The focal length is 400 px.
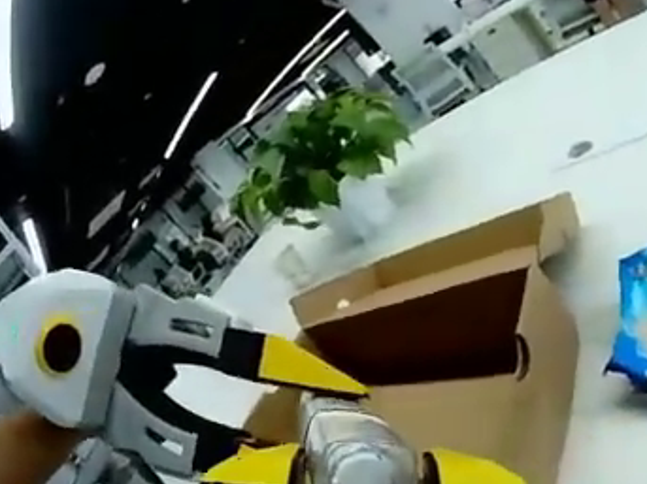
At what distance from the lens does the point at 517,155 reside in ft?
1.928

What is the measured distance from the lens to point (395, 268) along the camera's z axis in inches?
20.90

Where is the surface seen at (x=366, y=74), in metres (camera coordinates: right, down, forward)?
(0.613, -2.555, 5.656)

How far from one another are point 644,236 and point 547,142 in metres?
0.315

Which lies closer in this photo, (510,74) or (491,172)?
(491,172)

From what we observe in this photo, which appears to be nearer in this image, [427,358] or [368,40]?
[427,358]

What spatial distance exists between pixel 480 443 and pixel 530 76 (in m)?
0.910

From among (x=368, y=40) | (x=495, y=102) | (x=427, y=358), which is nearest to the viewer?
(x=427, y=358)

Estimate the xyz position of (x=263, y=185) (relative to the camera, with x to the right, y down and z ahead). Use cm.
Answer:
(-11.9, -11.1, 77.5)

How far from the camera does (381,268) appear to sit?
1.796 feet

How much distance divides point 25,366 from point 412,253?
449mm

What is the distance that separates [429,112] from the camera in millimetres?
3246

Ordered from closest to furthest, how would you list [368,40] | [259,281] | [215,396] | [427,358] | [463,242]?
[427,358], [463,242], [215,396], [259,281], [368,40]

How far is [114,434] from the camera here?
0.555 ft

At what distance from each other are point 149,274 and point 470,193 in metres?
6.288

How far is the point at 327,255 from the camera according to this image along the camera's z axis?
93.0cm

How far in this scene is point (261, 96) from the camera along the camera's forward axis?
19.656ft

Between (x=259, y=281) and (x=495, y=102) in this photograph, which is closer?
(x=495, y=102)

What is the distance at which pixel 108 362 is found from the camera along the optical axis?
17.3 centimetres

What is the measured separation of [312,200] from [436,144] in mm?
433

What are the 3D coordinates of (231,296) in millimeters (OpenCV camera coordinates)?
(-347, 201, 1457)

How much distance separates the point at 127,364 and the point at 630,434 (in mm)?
302

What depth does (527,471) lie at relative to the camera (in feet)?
0.560
